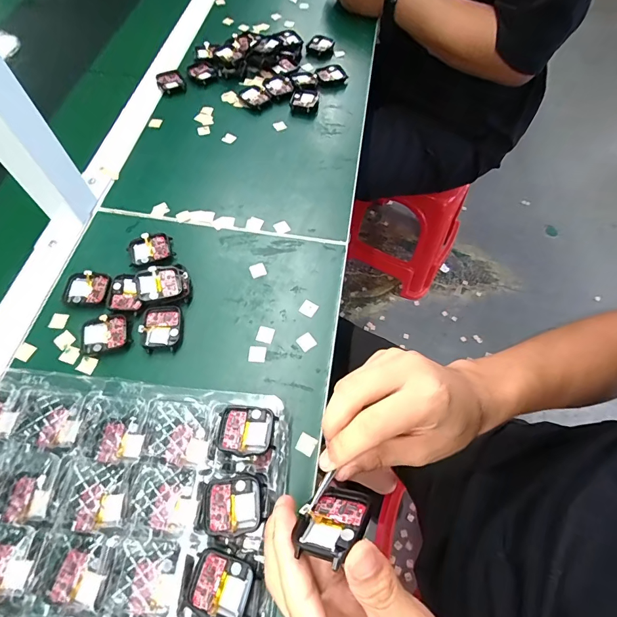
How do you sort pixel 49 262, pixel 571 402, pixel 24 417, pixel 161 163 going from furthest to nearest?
pixel 161 163, pixel 49 262, pixel 571 402, pixel 24 417

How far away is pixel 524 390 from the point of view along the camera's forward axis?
0.980 feet

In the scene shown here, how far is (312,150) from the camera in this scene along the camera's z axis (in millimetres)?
495

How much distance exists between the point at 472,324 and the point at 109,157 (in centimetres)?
110.8

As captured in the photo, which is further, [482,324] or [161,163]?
[482,324]

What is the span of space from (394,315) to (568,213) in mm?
826

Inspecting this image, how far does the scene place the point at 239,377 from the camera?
352 mm

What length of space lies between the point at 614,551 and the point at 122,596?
1.110ft

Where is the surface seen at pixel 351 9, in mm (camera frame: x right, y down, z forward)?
(77, -536, 669)

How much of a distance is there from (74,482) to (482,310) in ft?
4.064

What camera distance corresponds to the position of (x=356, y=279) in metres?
1.300

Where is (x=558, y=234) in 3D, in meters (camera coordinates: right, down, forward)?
(0.946, -0.282, 1.415)

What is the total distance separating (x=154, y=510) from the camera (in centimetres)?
28.4

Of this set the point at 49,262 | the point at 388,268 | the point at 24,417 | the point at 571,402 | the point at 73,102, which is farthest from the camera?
the point at 388,268

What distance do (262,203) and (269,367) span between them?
0.212m

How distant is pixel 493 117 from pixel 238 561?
2.770 ft

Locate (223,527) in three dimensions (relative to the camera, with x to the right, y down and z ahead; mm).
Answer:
(-62, 159, 271)

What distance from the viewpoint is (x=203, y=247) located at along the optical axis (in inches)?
16.33

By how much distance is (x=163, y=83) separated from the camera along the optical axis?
1.772 feet

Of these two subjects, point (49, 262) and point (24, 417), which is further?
point (49, 262)

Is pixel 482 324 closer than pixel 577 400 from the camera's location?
No

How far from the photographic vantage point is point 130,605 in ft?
0.844

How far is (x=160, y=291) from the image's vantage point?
372 millimetres
